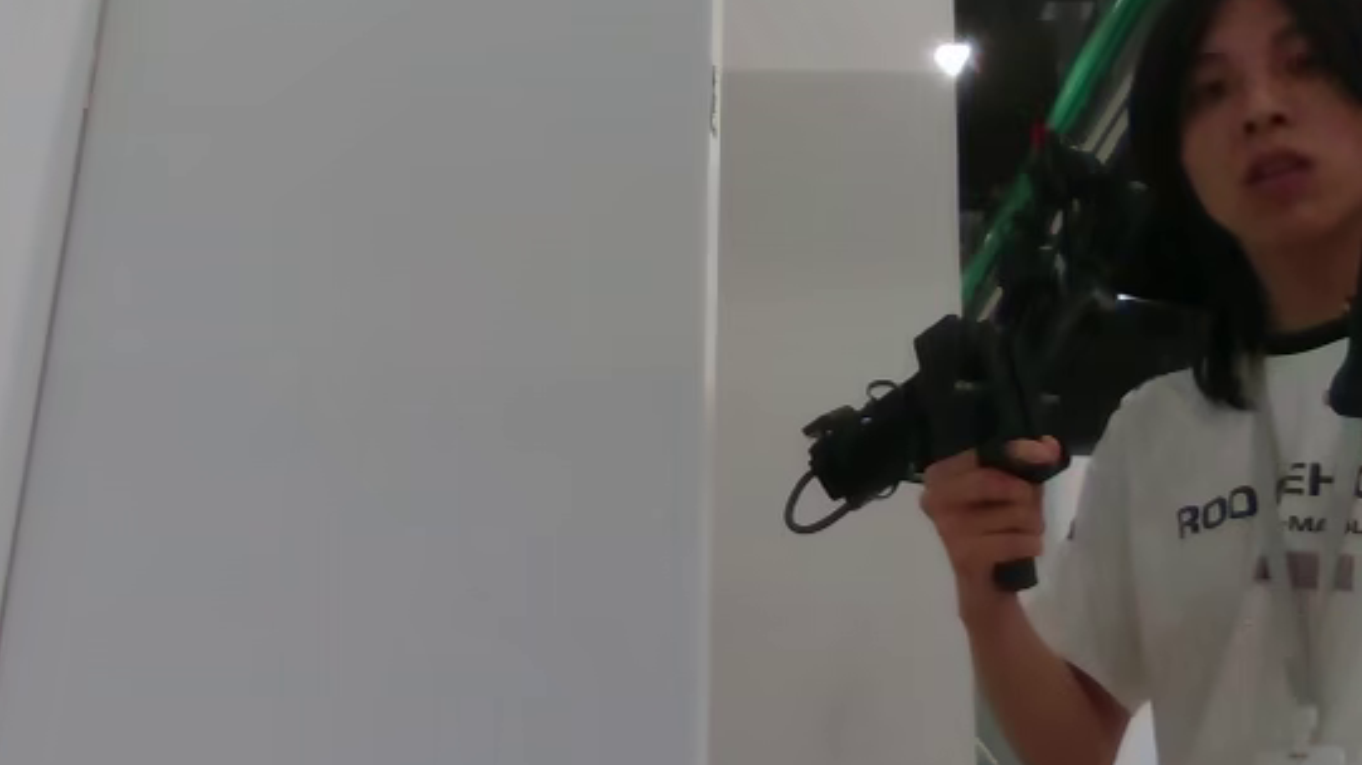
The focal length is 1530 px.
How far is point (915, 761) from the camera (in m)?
1.751
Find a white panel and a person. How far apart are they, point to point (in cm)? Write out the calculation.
White panel: pixel (393, 361), depth ≈ 88.1 cm
Person: pixel (1239, 486), depth ≈ 100.8 cm
Gap in the image plane ≈ 54.5 cm
Depth gap = 100.8 - 88.1 = 12.7 cm
Distance = sqrt(gap in the image plane^2 + depth gap^2) = sqrt(54.5^2 + 12.7^2) = 56.0 cm
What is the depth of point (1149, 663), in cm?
103.5
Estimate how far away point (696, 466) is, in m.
0.844
